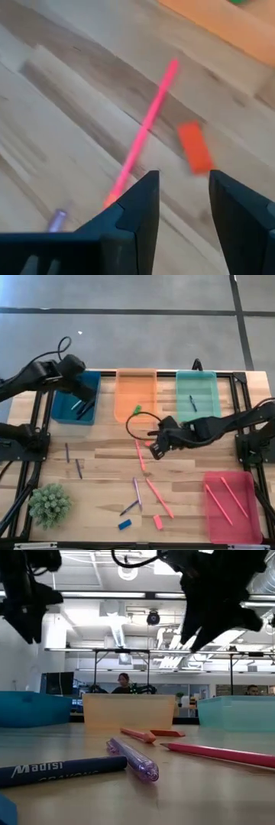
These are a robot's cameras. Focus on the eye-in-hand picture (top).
The lateral offset of the long pink pencil located at (x=143, y=133) from the gripper fingertips is 3.2 centimetres to the left.
Along the gripper's pointing direction, the long pink pencil located at (x=143, y=133) lies ahead of the fingertips by 14.4 centimetres.
